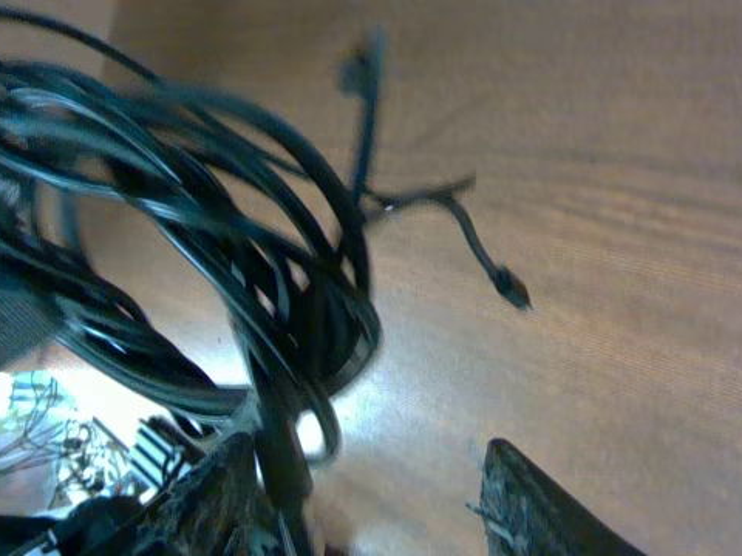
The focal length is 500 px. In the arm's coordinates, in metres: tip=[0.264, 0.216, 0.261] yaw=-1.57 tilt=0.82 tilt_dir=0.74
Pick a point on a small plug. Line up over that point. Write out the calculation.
Small plug: at (512, 291)
Where the gripper would land: (628, 385)
Gap right in the image: about -0.073 m
Gap up in the image: about 0.063 m
Image right, in the arm's axes = (cos(yaw), sin(yaw)) = (cos(-1.57), sin(-1.57)) = (0.001, -1.000)
Image up, in the arm's axes = (-sin(yaw), cos(yaw)) = (1.000, 0.001)
Move = gap right * image right + gap up * image up = -0.073 * (0.001, -1.000) + 0.063 * (1.000, 0.001) = (0.063, 0.073) m
New position = tip + move = (0.264, 0.216) + (0.063, 0.073) = (0.327, 0.289) m
Distance to move = sqrt(0.063^2 + 0.073^2) = 0.096 m
Lined up before the move (within 0.02 m)? 0.096 >= 0.02, so no
